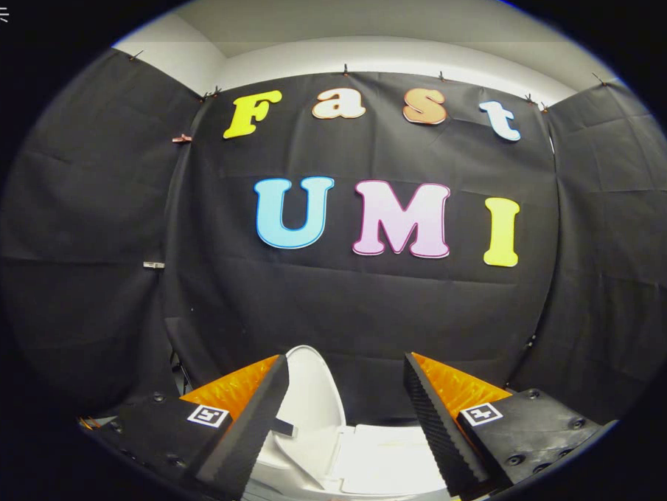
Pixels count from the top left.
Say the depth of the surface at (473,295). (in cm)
It's about 78.8 centimeters away.
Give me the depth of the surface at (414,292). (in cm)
82.7 centimeters or so.
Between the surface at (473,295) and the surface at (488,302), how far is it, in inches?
roughly 3.1 inches
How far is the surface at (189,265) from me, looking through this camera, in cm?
96.5 centimeters from the camera.
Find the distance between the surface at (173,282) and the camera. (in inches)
The surface at (173,282) sits about 37.5 inches away.
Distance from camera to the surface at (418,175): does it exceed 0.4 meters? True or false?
True.
